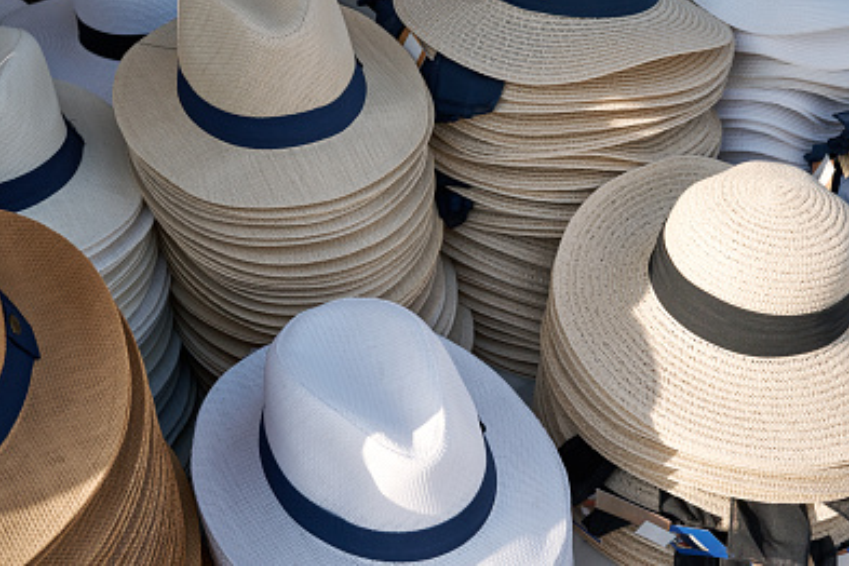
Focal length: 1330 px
1. How far are the hat crown seen at x=372, y=415 and the straw hat seen at x=726, y=379 from each other?
(A) 0.80 m (B) 0.19 m (C) 0.09 m (D) 0.39 m
D
2. Would the hat crown seen at x=372, y=415 be more than 0.5 m from the camera in this shot?
(A) No (B) Yes
B
3. how far between pixel x=709, y=281 and pixel x=802, y=348
(A) 0.31 m (B) 0.12 m (C) 0.19 m
B
